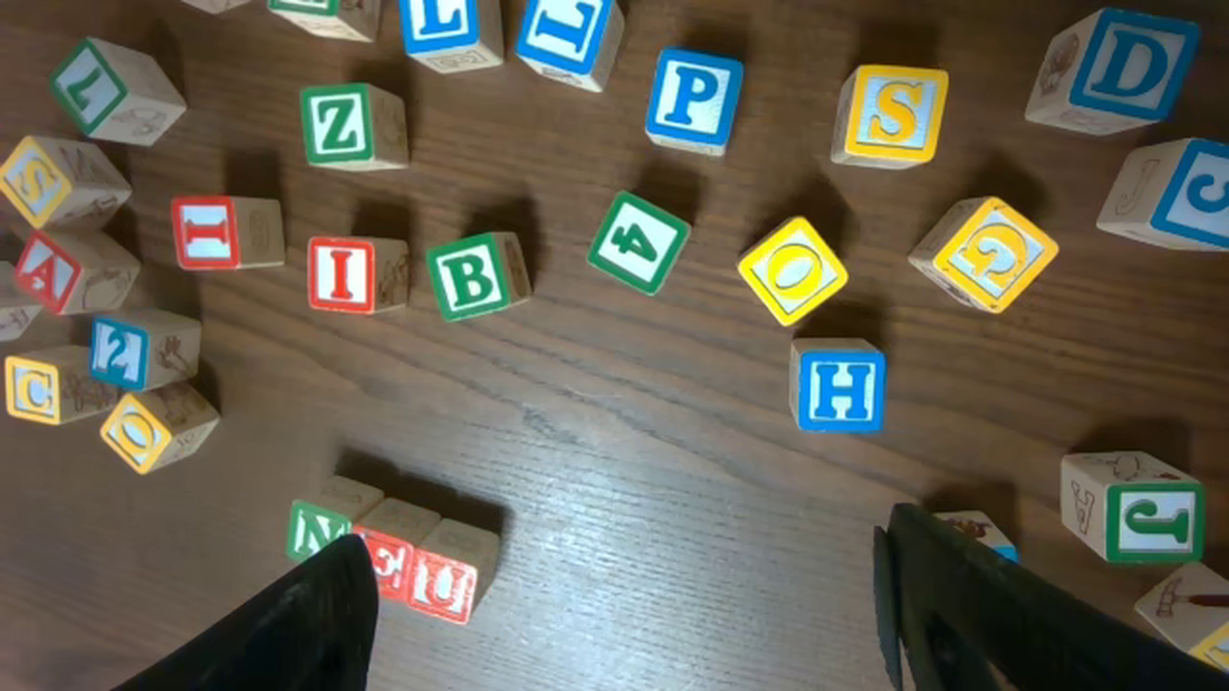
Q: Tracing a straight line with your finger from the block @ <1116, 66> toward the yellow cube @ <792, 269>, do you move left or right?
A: left
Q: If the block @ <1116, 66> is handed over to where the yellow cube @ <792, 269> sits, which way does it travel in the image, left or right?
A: left
